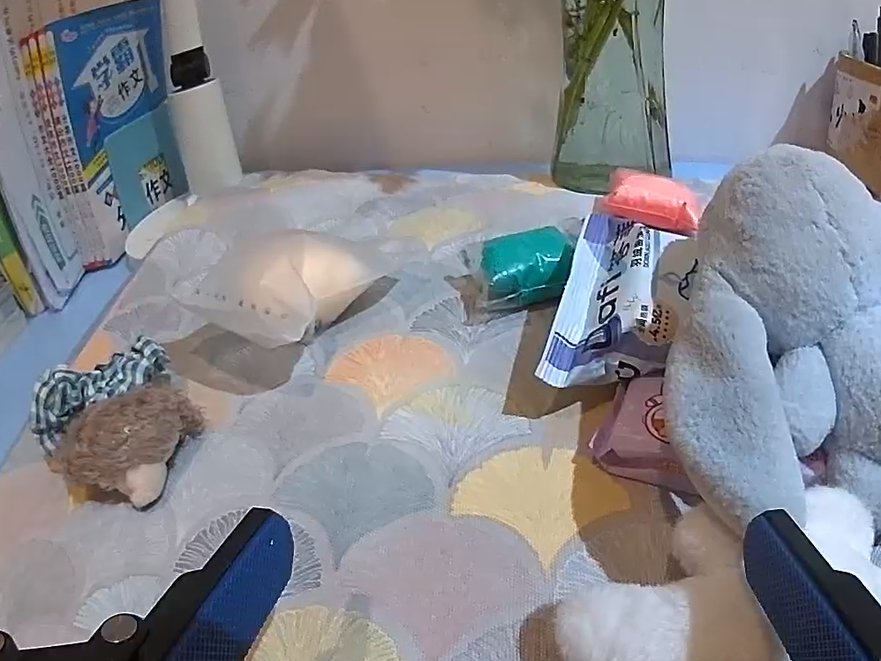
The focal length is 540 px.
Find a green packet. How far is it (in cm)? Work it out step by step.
Position in the image: (525, 266)
Edges: (515, 233), (530, 307)
Size in pixels = √((530 - 515)² + (307 - 233)²) = 76 px
True size ≈ 3.6 cm
Depth = focal length · true size / size in pixels = 540 · 3.6 / 76 = 25.6 cm
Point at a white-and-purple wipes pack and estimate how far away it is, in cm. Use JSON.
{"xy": [605, 315], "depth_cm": 19.1}
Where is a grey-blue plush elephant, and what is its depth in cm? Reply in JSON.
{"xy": [812, 341], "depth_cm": 14.5}
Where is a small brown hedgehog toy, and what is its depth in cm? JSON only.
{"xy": [124, 438], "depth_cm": 15.5}
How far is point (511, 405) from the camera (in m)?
0.208
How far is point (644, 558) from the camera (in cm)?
15.3
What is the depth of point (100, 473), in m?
0.151
